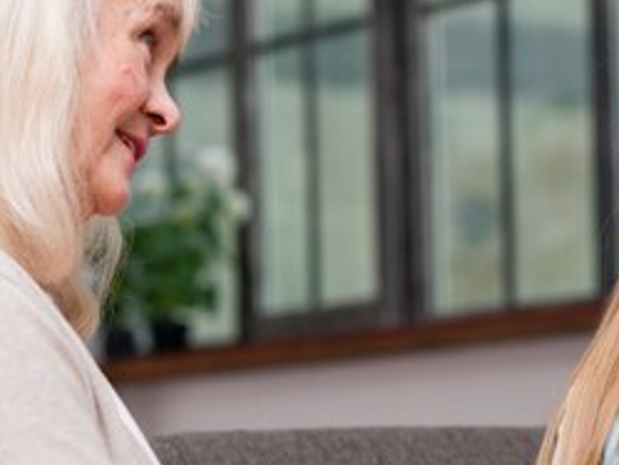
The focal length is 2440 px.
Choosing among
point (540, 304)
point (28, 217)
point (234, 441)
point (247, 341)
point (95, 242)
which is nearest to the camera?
point (28, 217)

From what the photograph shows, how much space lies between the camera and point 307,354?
508 centimetres

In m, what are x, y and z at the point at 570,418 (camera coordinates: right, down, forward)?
(0.22, 0.16, 2.10)

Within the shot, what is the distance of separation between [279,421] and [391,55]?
2.66 ft

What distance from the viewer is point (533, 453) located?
258 cm

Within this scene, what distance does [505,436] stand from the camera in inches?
102

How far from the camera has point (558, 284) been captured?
4792 mm

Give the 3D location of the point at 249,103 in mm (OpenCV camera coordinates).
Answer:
(-136, -294, 5573)

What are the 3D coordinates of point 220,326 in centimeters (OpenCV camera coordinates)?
(-21, 22, 567)

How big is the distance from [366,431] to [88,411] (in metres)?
0.97

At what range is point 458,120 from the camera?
5.06 metres

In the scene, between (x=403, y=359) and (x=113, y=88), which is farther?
(x=403, y=359)

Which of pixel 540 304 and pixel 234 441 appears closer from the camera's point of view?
pixel 234 441

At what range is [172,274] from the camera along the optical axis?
5.33 meters

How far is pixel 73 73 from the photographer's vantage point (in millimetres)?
1663

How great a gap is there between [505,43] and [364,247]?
595mm

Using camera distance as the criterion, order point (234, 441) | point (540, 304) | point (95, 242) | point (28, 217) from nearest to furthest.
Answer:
point (28, 217) < point (95, 242) < point (234, 441) < point (540, 304)

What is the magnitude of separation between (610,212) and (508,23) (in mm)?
545

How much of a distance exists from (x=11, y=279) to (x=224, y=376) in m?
3.81

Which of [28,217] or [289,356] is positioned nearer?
[28,217]

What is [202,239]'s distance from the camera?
5.34 metres

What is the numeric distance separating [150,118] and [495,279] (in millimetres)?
3198

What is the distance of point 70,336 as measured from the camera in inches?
62.3
